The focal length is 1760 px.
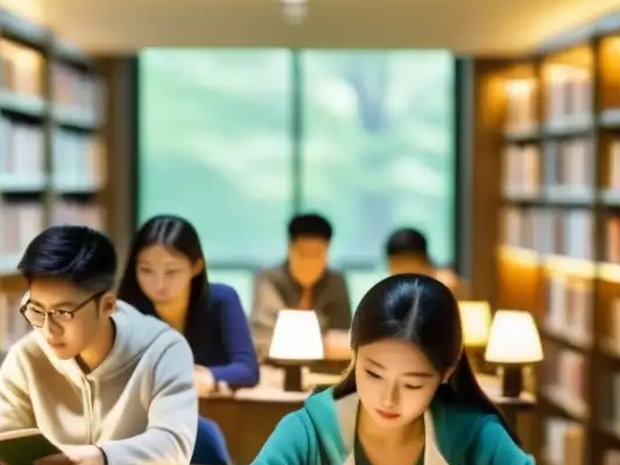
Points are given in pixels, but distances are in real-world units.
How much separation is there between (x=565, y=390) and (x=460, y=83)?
3960mm

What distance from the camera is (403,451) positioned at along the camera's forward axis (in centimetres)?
337

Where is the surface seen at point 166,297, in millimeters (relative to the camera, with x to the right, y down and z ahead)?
(-488, 221, 5949)

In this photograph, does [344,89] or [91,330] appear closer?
[91,330]

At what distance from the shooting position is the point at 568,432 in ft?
32.8

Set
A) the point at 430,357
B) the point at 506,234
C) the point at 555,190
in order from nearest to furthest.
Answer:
1. the point at 430,357
2. the point at 555,190
3. the point at 506,234

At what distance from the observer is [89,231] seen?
4248 mm

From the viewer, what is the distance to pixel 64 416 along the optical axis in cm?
446

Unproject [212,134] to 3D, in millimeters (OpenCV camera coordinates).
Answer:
(-758, -762, 13697)

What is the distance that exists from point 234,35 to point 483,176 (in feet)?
7.85

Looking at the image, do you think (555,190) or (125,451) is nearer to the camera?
(125,451)

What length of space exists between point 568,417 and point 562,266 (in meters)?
1.04

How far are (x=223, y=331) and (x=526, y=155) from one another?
5.54 meters

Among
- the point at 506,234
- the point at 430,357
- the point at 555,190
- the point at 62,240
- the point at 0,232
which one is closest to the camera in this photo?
the point at 430,357

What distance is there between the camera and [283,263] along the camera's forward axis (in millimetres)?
8244

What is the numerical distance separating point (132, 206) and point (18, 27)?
444cm

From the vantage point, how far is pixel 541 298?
1107 centimetres

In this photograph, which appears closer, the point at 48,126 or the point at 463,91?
the point at 48,126

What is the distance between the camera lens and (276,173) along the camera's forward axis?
541 inches

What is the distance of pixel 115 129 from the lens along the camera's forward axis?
42.2 feet

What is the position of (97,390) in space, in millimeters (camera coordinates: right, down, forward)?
(-539, 402, 4435)

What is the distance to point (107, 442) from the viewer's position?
426cm

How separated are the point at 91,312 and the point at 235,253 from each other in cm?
947
